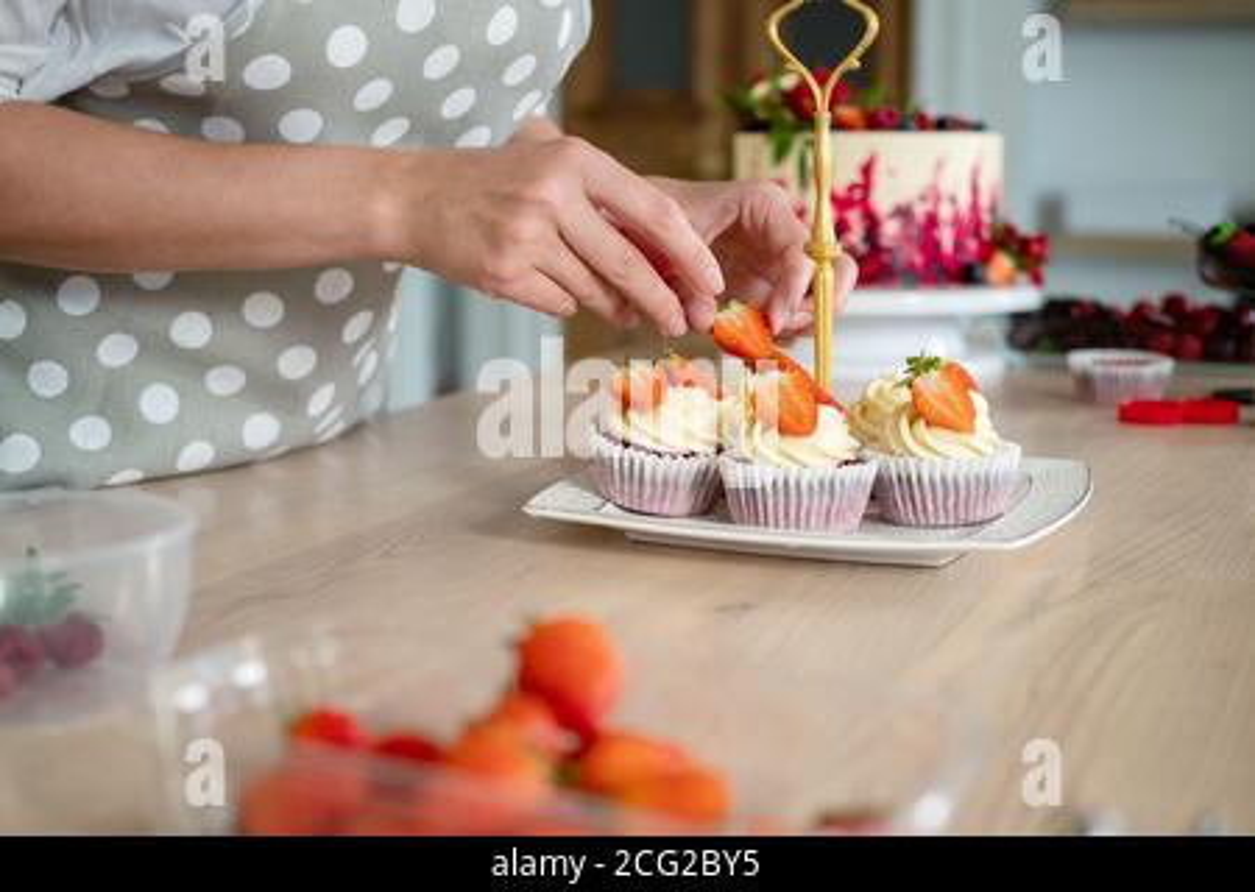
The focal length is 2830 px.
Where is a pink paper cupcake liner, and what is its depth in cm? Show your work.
Location: (799, 494)
Endpoints: (726, 491), (868, 497)
Apparent size = √((868 − 726)² + (497 − 491)²) = 142 px
True size ≈ 6.2 cm
Distance = focal length × true size / apparent size = 2830 × 6.2 / 142 = 123.6 cm
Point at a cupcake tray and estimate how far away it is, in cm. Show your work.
Location: (871, 542)
Endpoints: (531, 514), (1083, 508)
Apparent size = √((1083 − 531)² + (514 − 508)²) = 552 px
True size ≈ 24.1 cm
Distance = focal length × true size / apparent size = 2830 × 24.1 / 552 = 123.6 cm
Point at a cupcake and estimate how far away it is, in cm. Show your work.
Location: (935, 447)
Endpoints: (891, 377), (983, 522)
Apparent size = √((983 − 891)² + (522 − 377)²) = 172 px
True size ≈ 7.6 cm
Distance = focal length × true size / apparent size = 2830 × 7.6 / 172 = 125.0 cm
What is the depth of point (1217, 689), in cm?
104.3
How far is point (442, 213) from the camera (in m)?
1.26
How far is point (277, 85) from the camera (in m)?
1.37
